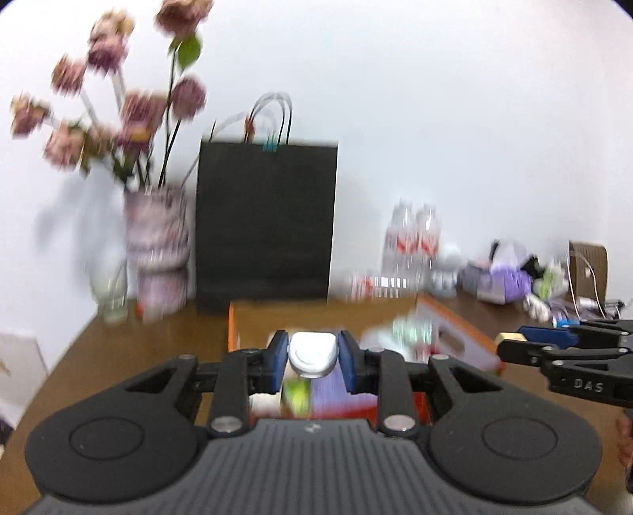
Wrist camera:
> In terms of distance to the camera, which is greater: point (330, 171) or point (514, 201)?
Point (514, 201)
> how far is it point (330, 171) to point (514, 201)
Roughly 677 mm
> Is point (553, 288) further away from the camera than point (152, 77)?
Yes
> what depth is point (329, 235) at
Roughly 555 mm
> Estimate depth: point (158, 86).
Roughly 487 mm
> What's the camera depth reading for point (199, 299)?
Roughly 524 mm
> How far is point (158, 86) located from point (553, 288)?
Roughly 1209 mm
